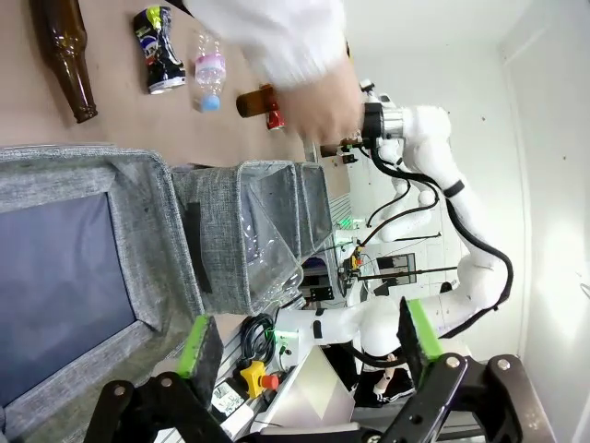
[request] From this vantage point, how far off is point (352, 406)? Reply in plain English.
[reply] Looking through the camera, point (352, 406) is about 137 centimetres away.
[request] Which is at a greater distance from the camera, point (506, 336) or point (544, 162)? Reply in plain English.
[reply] Of point (506, 336) and point (544, 162), the one sitting further away is point (506, 336).
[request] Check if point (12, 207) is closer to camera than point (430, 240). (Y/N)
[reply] Y.
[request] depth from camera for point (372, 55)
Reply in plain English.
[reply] The distance from the camera to point (372, 55) comes out to 290 centimetres.
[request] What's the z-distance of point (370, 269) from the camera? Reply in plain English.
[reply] The distance between the lens and point (370, 269) is 270 centimetres.
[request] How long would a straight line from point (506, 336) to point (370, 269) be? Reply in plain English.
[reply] The straight-line distance between point (506, 336) and point (370, 269) is 208 centimetres.
